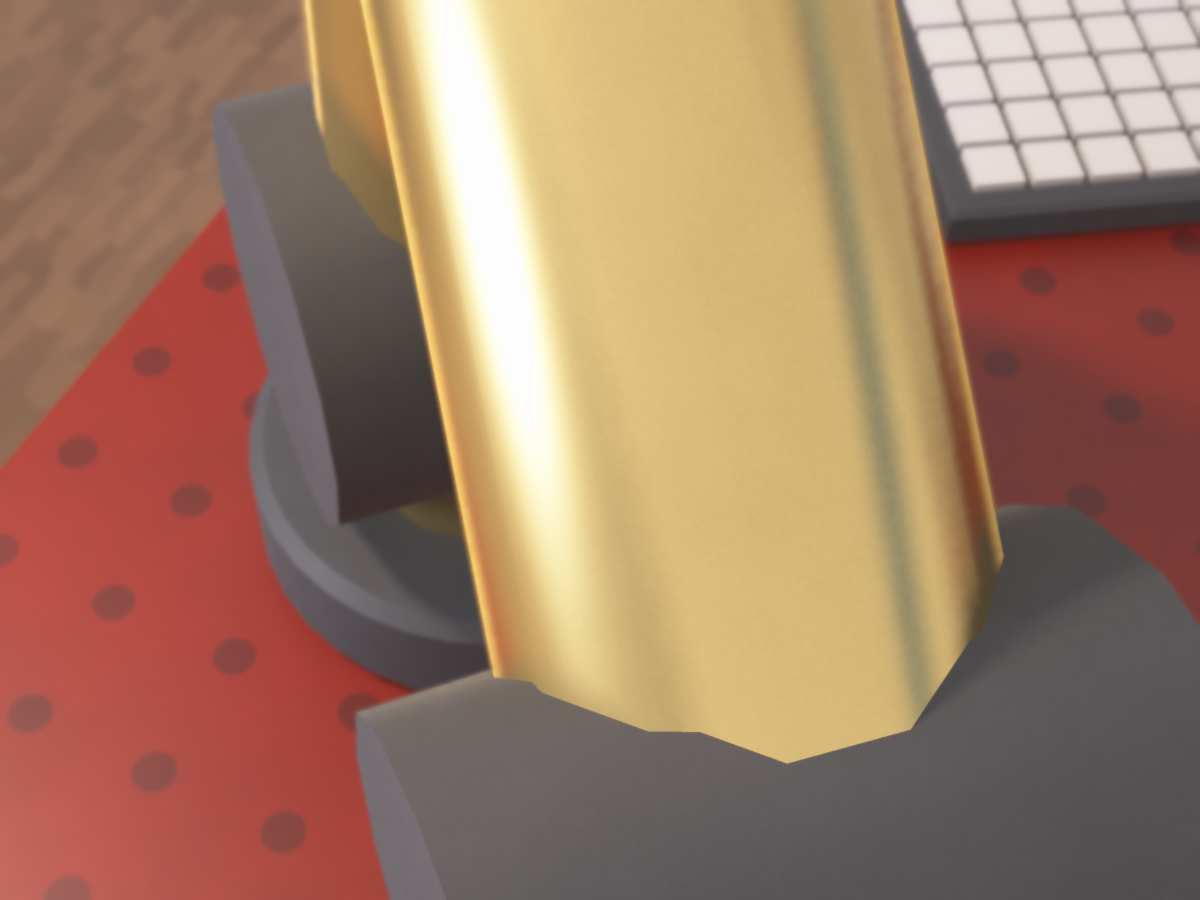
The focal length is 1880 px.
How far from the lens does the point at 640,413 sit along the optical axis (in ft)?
0.807

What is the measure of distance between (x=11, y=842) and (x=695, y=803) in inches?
10.82

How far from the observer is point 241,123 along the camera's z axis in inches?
16.01

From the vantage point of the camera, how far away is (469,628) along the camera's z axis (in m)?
0.462

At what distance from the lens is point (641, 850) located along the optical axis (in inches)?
9.27

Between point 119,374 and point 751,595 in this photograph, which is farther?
point 119,374

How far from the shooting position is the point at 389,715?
266 mm

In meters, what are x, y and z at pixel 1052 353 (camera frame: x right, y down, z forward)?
(0.136, -0.029, 0.566)

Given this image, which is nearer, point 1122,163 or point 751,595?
point 751,595

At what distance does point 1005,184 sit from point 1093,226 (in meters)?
0.033

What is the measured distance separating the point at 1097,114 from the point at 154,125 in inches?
40.18

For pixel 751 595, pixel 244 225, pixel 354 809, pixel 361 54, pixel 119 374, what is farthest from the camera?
pixel 119 374

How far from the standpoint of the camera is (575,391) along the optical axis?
0.248 m

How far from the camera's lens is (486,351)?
0.844 ft

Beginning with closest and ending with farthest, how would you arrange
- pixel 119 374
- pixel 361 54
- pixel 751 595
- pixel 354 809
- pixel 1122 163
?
1. pixel 751 595
2. pixel 361 54
3. pixel 354 809
4. pixel 119 374
5. pixel 1122 163

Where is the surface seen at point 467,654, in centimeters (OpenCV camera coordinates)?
(-3.3, 5.1, 46.7)

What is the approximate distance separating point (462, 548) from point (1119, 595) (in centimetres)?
23.9

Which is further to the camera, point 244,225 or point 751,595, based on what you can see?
point 244,225

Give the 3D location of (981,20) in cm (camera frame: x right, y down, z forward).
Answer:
(12.8, -14.4, 63.3)

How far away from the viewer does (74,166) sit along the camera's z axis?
1.448 m

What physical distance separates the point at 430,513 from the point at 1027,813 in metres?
0.252

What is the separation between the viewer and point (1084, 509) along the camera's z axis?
531mm

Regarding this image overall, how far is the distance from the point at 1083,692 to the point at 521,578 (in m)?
0.077
